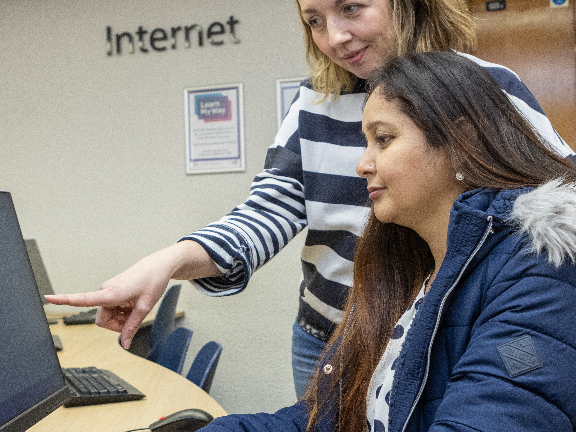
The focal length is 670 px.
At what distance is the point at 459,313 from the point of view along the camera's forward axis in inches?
31.4

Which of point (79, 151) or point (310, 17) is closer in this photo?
point (310, 17)

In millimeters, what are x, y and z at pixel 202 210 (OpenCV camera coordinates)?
(-464, -29, 3667)

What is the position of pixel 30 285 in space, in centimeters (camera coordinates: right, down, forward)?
(-41, 11, 107)

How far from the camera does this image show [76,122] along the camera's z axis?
151 inches

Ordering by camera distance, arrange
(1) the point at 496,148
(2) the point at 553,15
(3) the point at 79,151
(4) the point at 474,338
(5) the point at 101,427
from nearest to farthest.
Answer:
(4) the point at 474,338 → (1) the point at 496,148 → (5) the point at 101,427 → (2) the point at 553,15 → (3) the point at 79,151

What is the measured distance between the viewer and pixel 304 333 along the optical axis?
138 centimetres

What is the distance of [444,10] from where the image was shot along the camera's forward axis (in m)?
1.25

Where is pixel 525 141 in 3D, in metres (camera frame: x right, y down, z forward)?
(0.32, -0.10, 0.92)

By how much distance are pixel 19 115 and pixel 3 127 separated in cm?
12

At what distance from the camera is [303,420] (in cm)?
103

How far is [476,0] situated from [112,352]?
7.93 feet

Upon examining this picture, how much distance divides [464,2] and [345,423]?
854 mm

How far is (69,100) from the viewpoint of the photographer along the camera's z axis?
12.6ft

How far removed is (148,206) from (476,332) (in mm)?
3150

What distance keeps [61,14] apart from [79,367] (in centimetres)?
264

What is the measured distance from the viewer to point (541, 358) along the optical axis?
2.24 ft

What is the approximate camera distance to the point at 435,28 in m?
1.26

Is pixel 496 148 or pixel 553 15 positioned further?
pixel 553 15

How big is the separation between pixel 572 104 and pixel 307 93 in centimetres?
229

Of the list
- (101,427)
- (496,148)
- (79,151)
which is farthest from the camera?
(79,151)

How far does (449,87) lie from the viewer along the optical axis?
3.05 feet

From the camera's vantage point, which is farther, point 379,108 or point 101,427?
point 101,427
